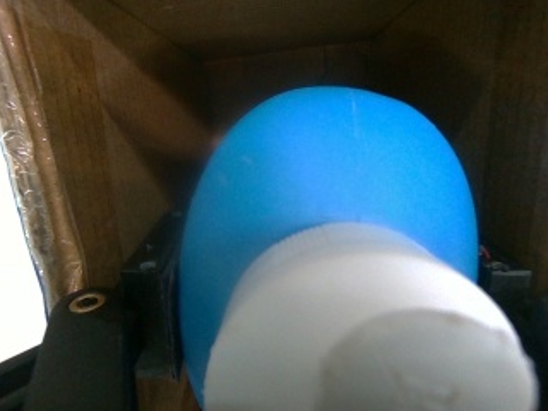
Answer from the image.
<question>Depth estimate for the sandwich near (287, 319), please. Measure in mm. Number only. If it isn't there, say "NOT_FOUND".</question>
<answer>NOT_FOUND</answer>
<question>Point (523, 50) and the white cap near (372, 334): which of them is farther from the lens? If it isn't there, say "NOT_FOUND".</question>
<answer>point (523, 50)</answer>
<question>the depth at the round blue bottle near (334, 197) (mm)? Number only. If it isn't there, say "NOT_FOUND".</question>
<answer>71</answer>
